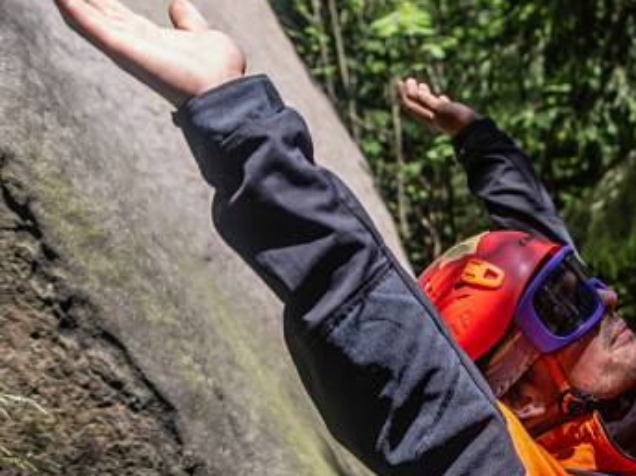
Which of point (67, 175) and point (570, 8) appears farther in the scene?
point (570, 8)

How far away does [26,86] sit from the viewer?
2.85 m

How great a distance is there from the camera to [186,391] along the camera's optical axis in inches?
108

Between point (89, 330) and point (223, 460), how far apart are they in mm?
461

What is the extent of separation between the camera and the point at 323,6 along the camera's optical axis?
41.3ft

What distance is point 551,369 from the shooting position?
2.39 metres

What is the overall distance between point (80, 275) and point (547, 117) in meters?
7.49

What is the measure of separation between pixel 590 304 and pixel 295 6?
403 inches

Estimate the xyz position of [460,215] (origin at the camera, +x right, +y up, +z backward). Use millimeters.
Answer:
(1592, 248, -11964)

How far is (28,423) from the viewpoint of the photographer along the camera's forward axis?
257cm

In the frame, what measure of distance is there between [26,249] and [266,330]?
4.34ft

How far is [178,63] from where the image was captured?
191 centimetres

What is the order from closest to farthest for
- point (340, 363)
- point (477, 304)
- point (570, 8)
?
point (340, 363) < point (477, 304) < point (570, 8)

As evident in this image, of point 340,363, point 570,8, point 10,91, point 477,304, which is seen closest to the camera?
point 340,363

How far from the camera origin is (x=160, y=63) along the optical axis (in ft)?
6.25

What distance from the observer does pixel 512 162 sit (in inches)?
133

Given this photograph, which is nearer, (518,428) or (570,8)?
(518,428)

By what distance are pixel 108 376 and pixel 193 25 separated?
3.21ft

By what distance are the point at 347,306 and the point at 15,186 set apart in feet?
3.83

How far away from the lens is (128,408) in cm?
262

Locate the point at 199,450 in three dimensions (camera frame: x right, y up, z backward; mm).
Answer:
(-291, -527, -2675)

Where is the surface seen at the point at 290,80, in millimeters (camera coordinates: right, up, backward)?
(-158, 953, -6728)

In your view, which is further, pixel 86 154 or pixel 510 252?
pixel 86 154
